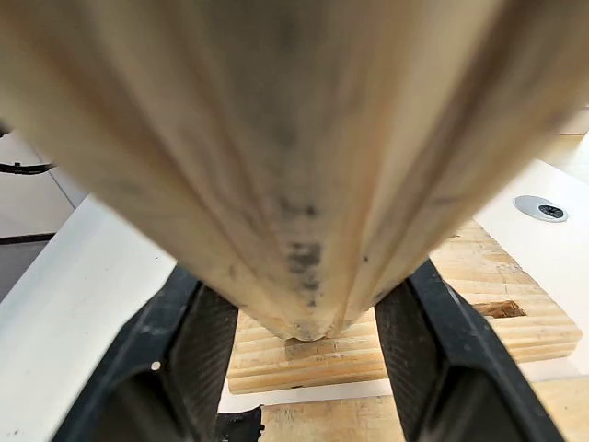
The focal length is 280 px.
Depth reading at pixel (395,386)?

7.1 cm.

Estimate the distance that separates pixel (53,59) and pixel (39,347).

24.3 cm.

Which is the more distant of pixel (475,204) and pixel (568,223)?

Pixel (568,223).

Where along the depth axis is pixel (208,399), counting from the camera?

6.7 cm.

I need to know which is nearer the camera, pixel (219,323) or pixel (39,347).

Pixel (219,323).

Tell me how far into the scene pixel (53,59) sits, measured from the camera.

3.7 cm.

